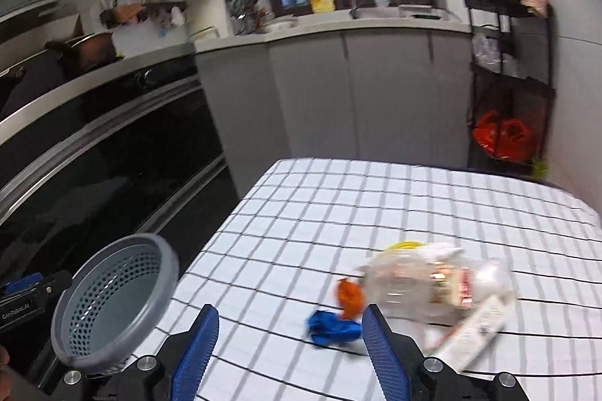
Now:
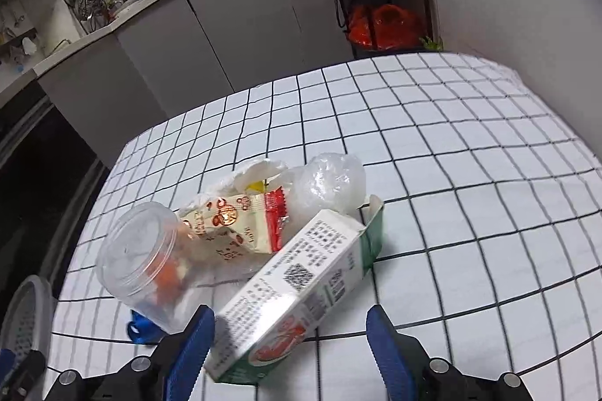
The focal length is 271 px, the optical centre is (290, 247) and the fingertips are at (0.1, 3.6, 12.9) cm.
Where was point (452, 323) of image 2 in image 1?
[525, 379]
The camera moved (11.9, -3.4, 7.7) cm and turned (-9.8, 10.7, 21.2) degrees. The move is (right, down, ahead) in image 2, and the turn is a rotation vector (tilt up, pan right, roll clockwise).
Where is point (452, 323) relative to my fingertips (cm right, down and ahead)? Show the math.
In image 1: (525, 379)
Lens distortion: too large to triangulate
Depth by eye ≈ 13.4 cm
Right of the camera ≈ 9.6 cm
Down from the camera ≈ 4.4 cm
From the fingertips = (right, down, depth) - fingertips = (9.6, 4.4, 13.4) - (0.1, 3.6, 12.9) = (9.5, 0.8, 0.5) cm
Between the fingers? no
